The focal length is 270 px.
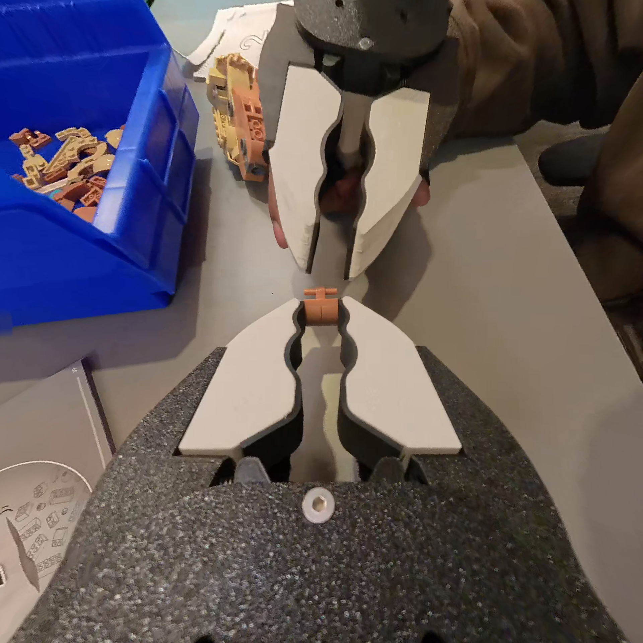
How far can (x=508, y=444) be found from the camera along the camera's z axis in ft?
0.209

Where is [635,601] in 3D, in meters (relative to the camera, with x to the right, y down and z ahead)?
(0.143, 0.127, 0.122)

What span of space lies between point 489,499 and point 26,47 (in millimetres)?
380

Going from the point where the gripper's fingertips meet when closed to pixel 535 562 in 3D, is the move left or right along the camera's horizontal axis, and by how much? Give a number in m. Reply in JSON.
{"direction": "right", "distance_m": 0.036}

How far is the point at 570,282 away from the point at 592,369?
0.214 feet

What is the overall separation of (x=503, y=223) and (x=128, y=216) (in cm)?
26.2

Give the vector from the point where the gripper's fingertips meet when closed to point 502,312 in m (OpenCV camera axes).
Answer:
(0.126, 0.003, 0.042)

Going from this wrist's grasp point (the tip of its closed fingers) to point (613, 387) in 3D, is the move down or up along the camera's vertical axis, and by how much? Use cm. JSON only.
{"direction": "down", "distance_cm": 5.0}

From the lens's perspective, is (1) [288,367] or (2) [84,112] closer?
(1) [288,367]

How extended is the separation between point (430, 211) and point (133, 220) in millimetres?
214

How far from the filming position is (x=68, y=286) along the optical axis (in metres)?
0.156

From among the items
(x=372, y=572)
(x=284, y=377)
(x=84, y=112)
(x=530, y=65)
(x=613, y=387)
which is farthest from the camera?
(x=84, y=112)

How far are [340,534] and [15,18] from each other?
361mm

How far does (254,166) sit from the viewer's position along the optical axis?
8.62 inches

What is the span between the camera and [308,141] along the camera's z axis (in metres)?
0.120

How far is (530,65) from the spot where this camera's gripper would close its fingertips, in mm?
268

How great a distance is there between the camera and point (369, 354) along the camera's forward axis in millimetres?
90

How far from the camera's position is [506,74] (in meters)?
0.215

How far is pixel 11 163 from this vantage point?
0.778ft

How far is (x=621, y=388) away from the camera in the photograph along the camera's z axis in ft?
0.531

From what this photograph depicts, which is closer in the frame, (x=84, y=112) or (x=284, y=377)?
(x=284, y=377)

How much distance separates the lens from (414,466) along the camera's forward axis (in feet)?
0.202

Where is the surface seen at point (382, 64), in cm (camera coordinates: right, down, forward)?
(2.9, -12.1, 12.6)

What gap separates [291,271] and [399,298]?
84 millimetres

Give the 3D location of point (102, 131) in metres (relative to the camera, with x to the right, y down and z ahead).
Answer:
(-0.204, -0.177, 0.251)

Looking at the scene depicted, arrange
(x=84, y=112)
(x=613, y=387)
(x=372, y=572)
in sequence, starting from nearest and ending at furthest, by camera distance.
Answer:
(x=372, y=572) → (x=613, y=387) → (x=84, y=112)

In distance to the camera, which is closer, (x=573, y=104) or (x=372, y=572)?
(x=372, y=572)
